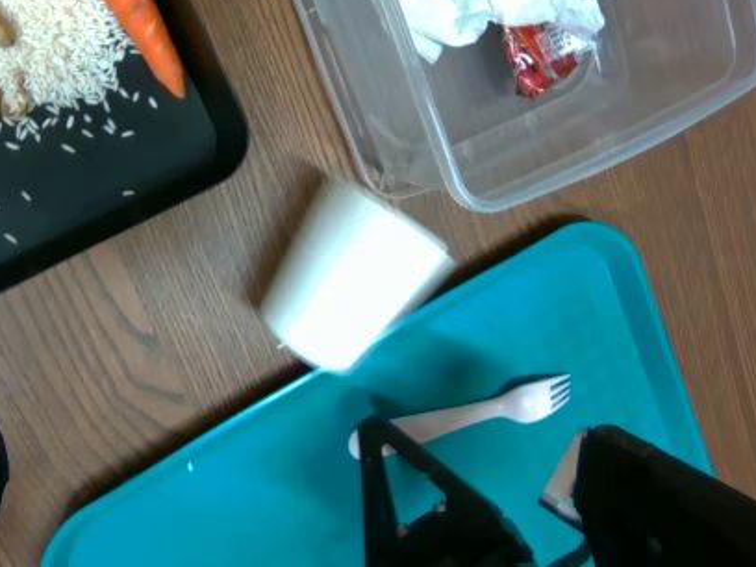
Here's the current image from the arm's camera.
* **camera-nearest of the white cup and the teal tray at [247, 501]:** white cup
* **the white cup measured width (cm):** 6.9
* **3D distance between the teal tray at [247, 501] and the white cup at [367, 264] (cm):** 16.6
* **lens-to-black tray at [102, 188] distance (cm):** 31.6
